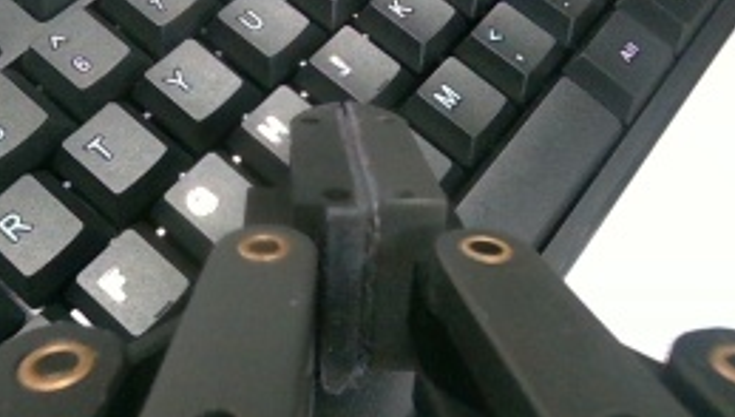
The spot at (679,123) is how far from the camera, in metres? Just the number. 0.154
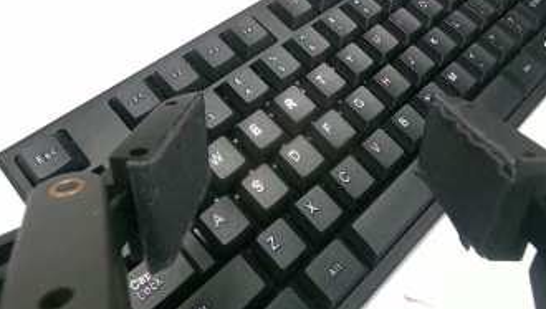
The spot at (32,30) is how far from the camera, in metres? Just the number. 0.177
